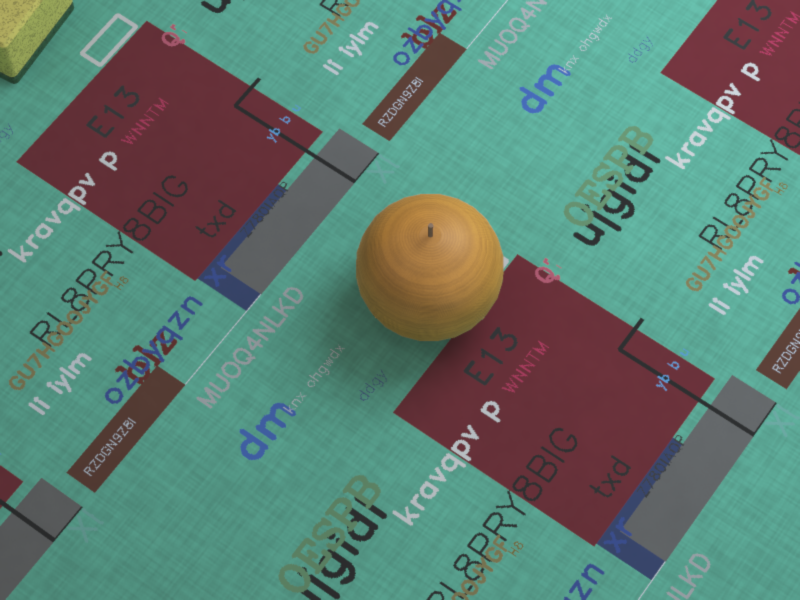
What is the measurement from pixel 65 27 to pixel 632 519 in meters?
0.41

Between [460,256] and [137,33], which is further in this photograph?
[137,33]

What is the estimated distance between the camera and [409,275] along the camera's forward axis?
103.9cm

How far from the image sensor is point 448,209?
3.455 feet

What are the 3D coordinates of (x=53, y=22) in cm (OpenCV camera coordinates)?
(-18.9, -15.1, 116.5)

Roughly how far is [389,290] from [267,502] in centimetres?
12.1

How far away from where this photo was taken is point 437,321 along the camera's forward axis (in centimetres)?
104.8

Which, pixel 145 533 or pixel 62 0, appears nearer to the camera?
pixel 145 533

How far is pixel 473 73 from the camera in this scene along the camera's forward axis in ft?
3.82

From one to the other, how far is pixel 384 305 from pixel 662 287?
0.506ft

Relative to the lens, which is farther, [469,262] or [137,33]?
[137,33]

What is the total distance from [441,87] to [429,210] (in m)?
0.13

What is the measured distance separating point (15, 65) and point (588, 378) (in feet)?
1.15

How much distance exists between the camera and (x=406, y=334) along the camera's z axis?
3.487 ft

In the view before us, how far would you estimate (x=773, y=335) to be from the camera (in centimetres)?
109.4

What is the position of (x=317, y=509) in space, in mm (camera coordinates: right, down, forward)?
(-41, 103, 1053)

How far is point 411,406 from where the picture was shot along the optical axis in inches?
42.40

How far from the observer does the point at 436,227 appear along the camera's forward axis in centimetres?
104.4

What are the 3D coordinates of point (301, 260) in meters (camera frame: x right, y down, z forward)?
(-0.051, -0.021, 1.113)

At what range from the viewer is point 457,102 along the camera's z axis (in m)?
1.16

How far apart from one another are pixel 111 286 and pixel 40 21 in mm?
156
